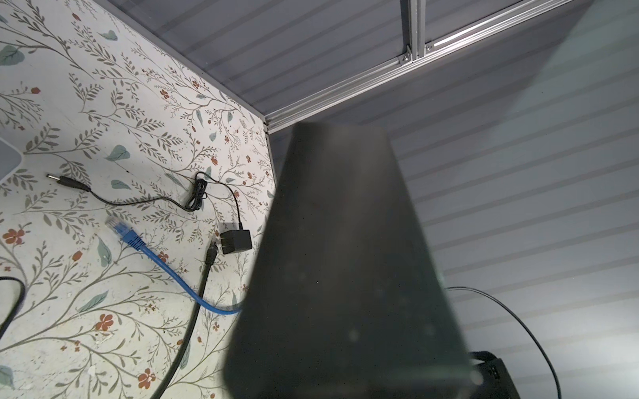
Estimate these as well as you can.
Is pixel x=407, y=68 less than 2000 mm out from the lens? Answer yes or no.
yes
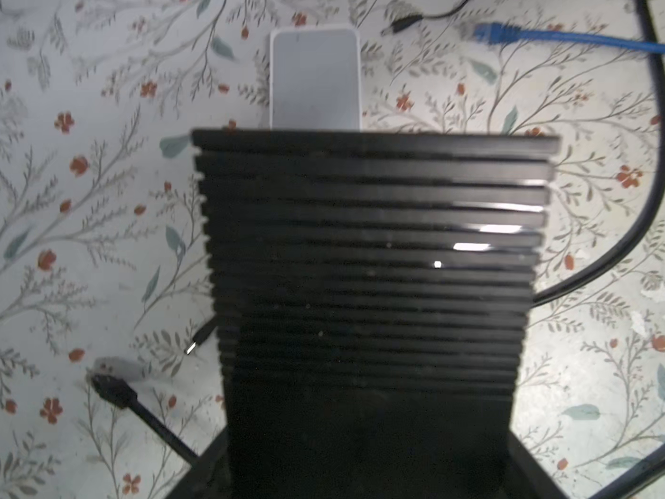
Is pixel x=86, y=227 less than 500 mm out from the lens? Answer yes or no.
yes
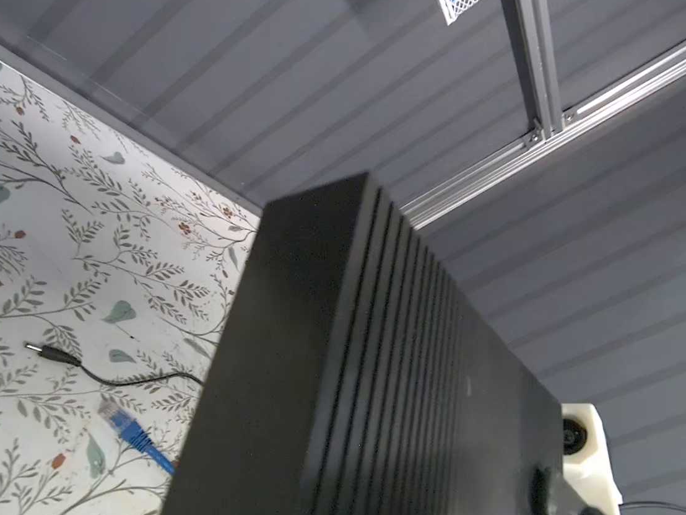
Is pixel x=556, y=131 less than 1300 mm out from the lens? Answer yes or no.
yes
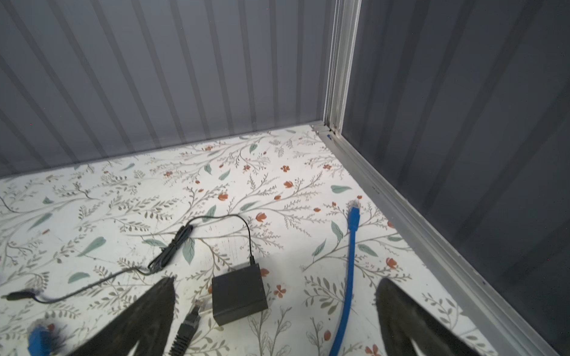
Is pixel x=336, y=65 less than 200 mm out from the lens? Answer yes or no.
no
